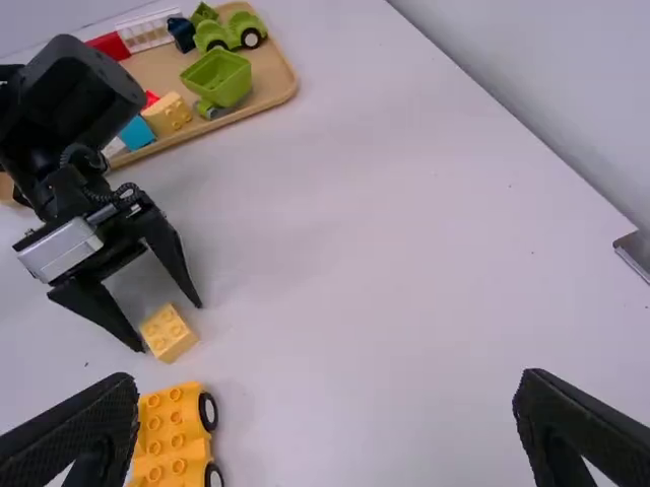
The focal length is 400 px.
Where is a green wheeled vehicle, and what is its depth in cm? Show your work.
Pixel: (245, 30)
Endpoints: (195, 28), (263, 22)
Size in the image = sqrt((263 - 195)**2 + (28 - 22)**2) = 68 px
Actual size ~ 9.3 cm
Distance from the camera = focal length * actual size / size in the image = 400 * 9.3 / 68 = 54.7 cm
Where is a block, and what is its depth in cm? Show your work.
Pixel: (168, 335)
Endpoints: (152, 317), (181, 353)
Size in the image = sqrt((181 - 152)**2 + (353 - 317)**2) = 46 px
Actual size ~ 3.9 cm
Distance from the camera = focal length * actual size / size in the image = 400 * 3.9 / 46 = 33.9 cm
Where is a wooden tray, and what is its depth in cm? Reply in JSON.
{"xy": [156, 66], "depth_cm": 56.6}
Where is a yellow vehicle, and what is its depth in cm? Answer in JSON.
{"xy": [179, 416], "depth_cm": 27.6}
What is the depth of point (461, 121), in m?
0.424
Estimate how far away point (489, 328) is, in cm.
30.3
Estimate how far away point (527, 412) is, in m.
0.090
